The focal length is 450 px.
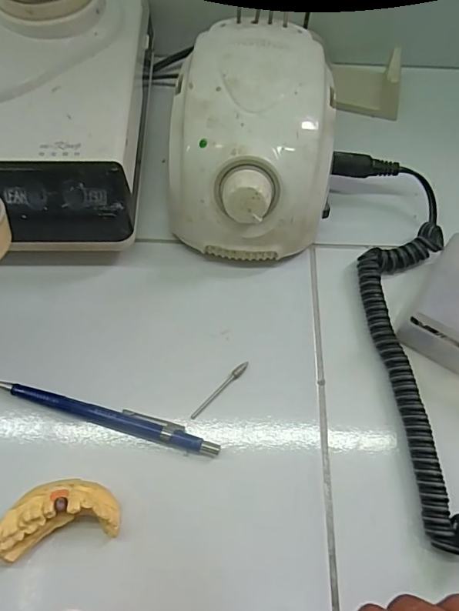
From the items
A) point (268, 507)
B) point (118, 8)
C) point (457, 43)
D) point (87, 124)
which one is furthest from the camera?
point (457, 43)

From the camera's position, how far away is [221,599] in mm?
218

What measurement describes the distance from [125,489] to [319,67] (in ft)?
0.880

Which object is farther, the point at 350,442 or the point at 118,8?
the point at 118,8

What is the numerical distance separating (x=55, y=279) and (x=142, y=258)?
59 millimetres

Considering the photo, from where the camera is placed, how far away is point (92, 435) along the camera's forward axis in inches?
9.92

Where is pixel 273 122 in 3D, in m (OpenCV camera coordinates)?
(0.025, -0.104, 0.256)

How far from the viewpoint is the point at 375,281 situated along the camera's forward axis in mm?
286

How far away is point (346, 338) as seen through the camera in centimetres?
28.0

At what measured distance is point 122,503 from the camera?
235 mm

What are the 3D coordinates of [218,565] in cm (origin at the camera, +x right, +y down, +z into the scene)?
(-0.6, 13.0, 22.5)

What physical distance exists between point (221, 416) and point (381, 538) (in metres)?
0.103

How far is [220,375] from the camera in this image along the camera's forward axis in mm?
267

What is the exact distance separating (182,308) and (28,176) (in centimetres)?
11.5

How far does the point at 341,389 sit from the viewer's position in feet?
0.874

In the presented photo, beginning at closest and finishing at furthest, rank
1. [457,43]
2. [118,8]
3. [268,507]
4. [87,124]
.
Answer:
[268,507]
[87,124]
[118,8]
[457,43]

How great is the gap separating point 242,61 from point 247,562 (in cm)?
27.6

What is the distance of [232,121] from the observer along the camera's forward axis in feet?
0.836

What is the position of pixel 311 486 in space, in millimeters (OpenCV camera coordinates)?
(44, 97, 242)

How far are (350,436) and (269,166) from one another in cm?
15.9

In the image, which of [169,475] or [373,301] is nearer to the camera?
[169,475]

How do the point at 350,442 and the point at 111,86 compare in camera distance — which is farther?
the point at 111,86

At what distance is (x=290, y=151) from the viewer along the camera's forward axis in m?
0.256
